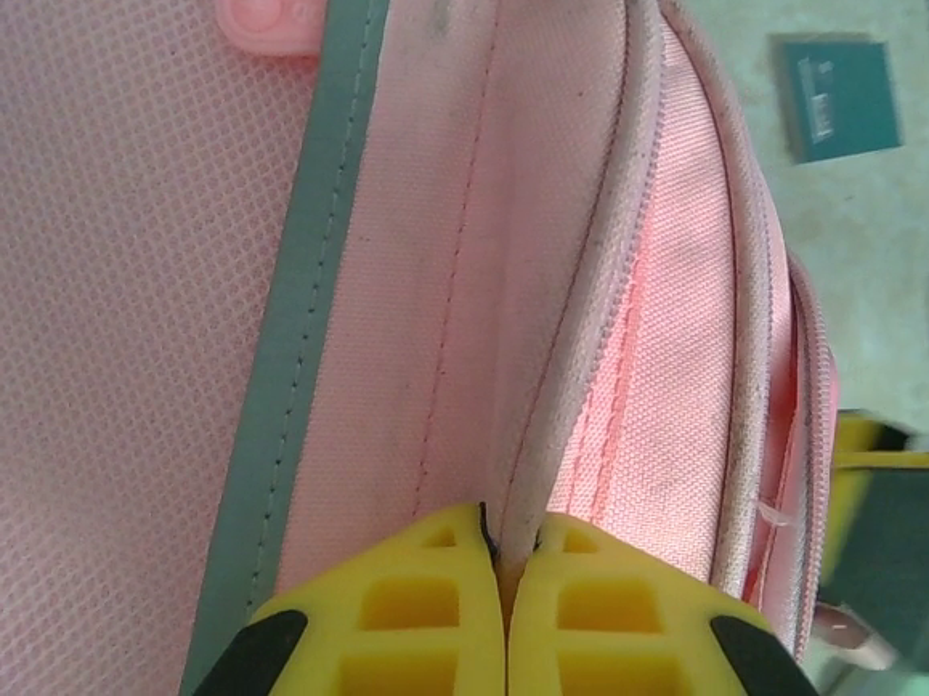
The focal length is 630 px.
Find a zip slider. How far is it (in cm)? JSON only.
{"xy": [268, 10], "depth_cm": 10.0}
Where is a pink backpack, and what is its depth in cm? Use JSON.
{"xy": [530, 295], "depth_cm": 8.3}
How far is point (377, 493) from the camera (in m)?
0.098
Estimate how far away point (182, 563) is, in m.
0.102
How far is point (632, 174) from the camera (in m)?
0.080
